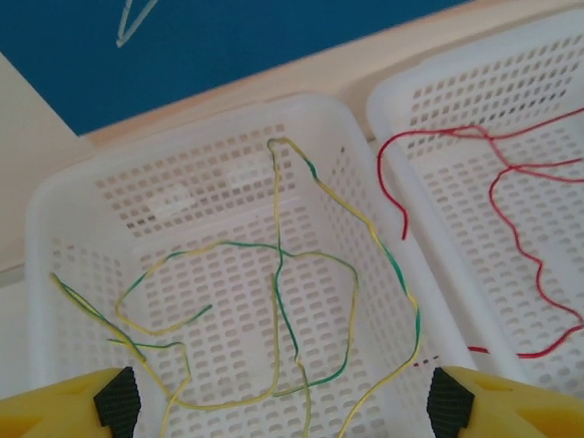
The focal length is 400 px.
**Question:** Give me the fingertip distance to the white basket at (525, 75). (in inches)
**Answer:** 14.7 in

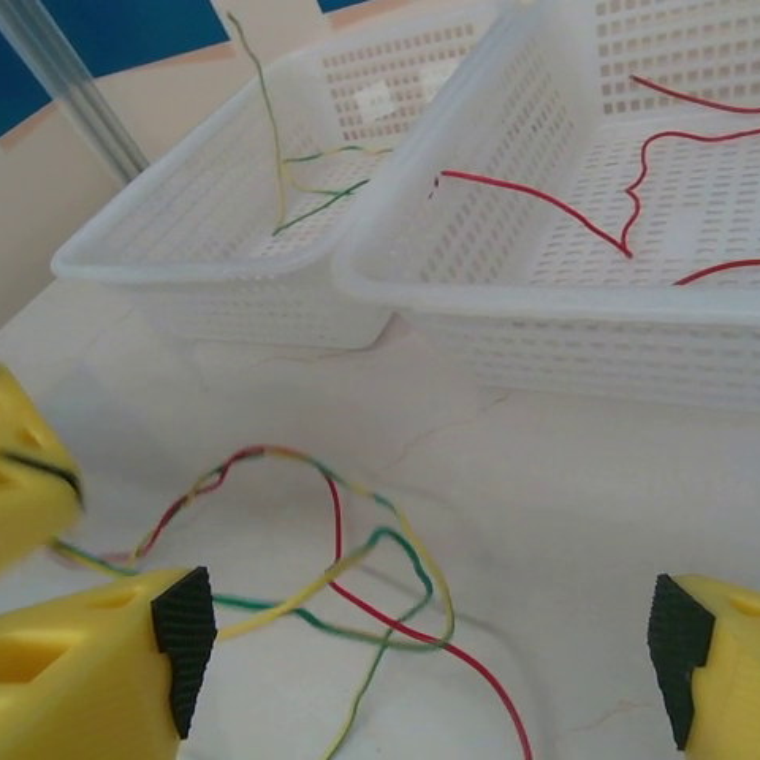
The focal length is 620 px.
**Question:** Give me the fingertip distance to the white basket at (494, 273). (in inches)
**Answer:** 12.4 in

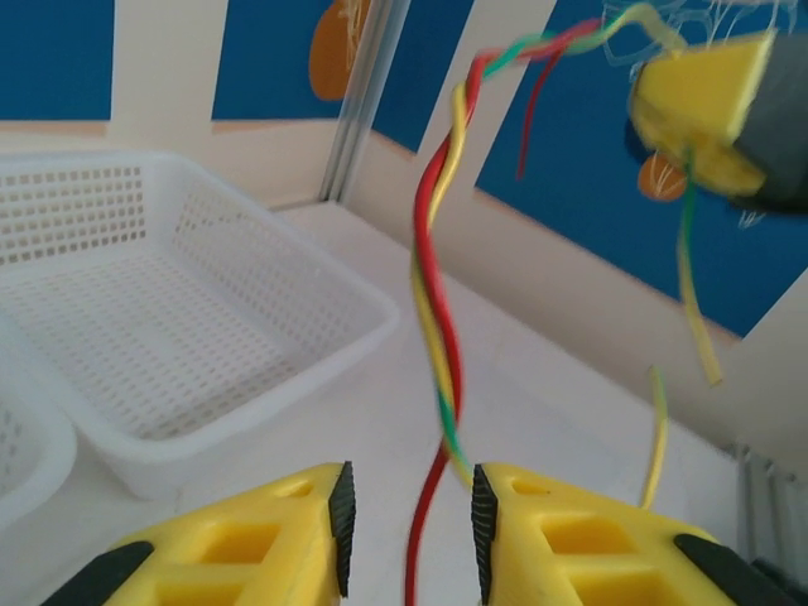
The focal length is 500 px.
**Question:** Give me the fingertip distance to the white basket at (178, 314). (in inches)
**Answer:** 17.7 in

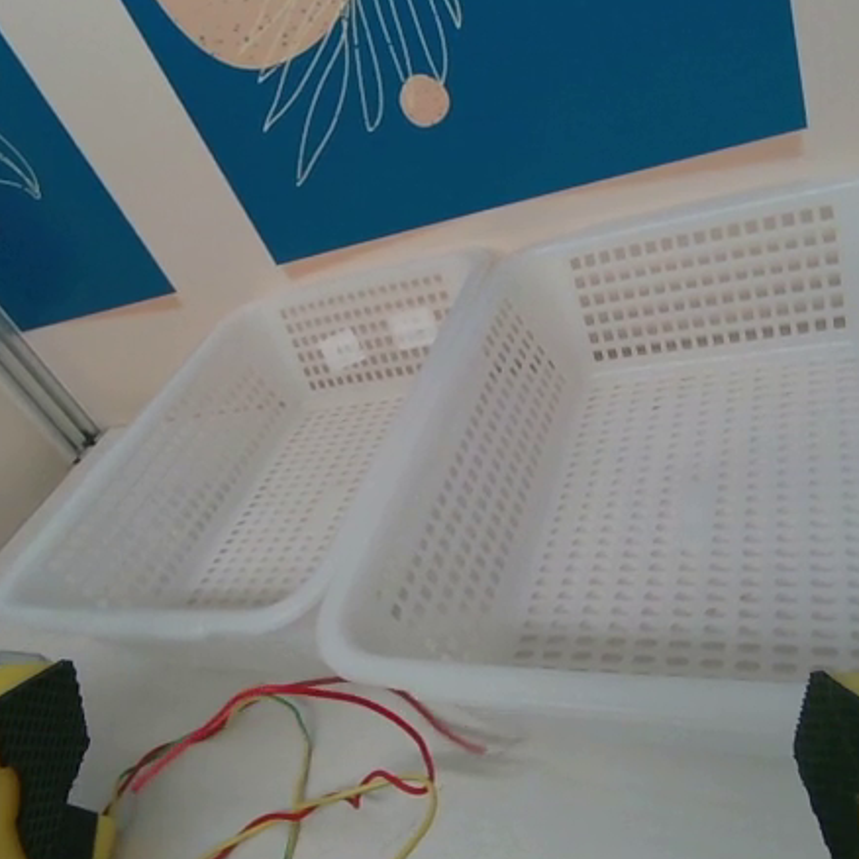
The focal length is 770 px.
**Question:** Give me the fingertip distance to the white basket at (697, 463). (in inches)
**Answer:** 15.4 in

